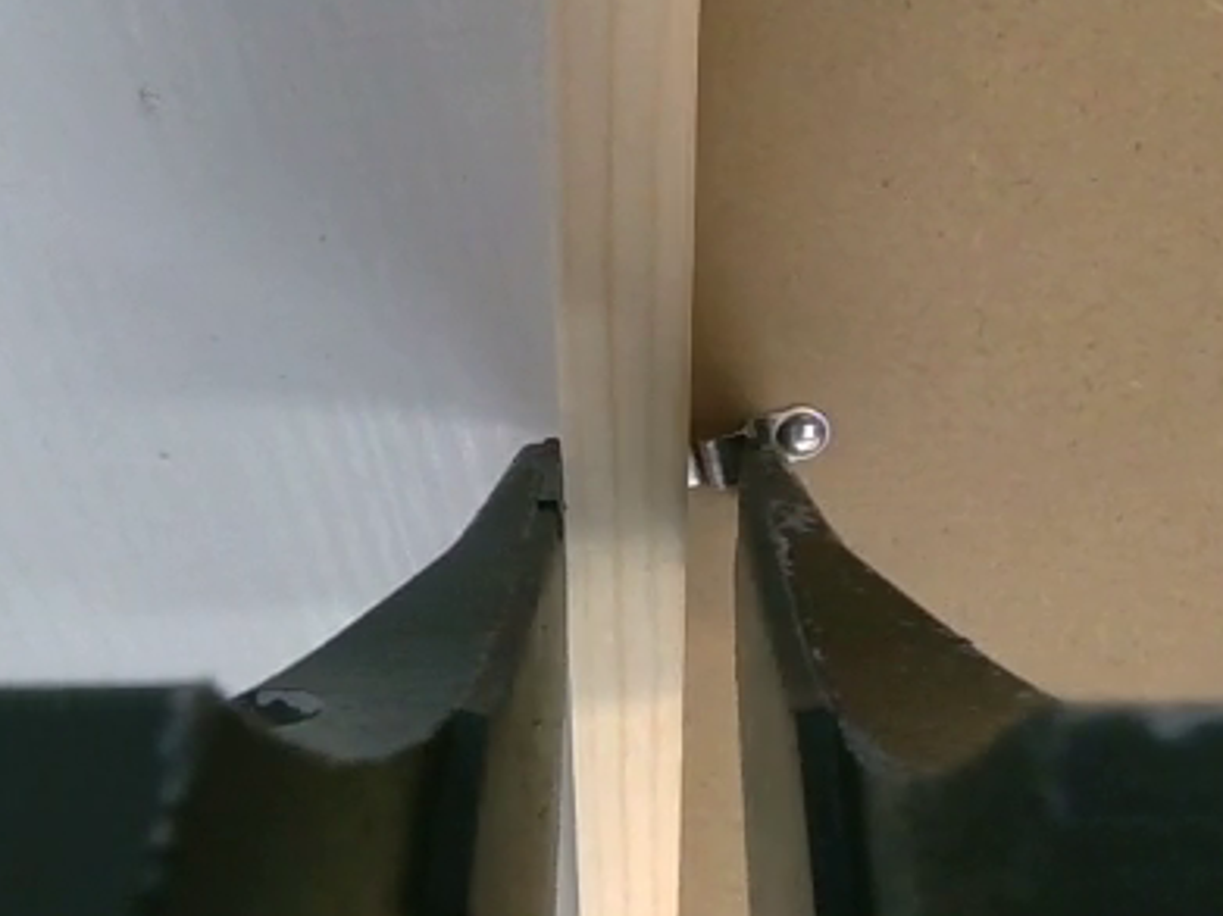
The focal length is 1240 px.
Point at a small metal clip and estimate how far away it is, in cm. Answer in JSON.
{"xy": [799, 429], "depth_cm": 14.6}
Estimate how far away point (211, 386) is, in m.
0.15
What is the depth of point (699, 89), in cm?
12.5
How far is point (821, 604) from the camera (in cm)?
9.6
